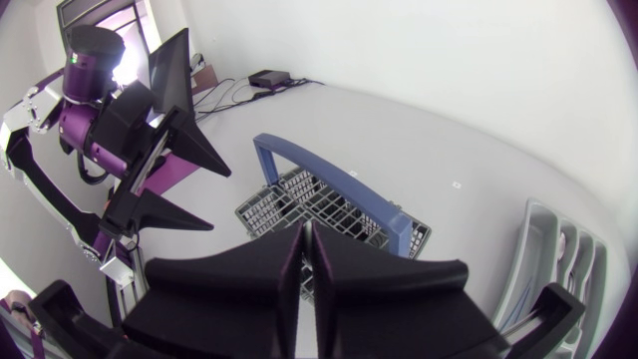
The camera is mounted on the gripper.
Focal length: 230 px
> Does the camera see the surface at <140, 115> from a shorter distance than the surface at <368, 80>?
Yes.
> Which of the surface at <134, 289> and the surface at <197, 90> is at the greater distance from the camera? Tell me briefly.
The surface at <197, 90> is farther.
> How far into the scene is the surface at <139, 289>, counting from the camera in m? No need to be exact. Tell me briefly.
I'd say 0.29 m.
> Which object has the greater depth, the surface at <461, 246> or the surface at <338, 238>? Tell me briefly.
The surface at <461, 246>, it's more distant.
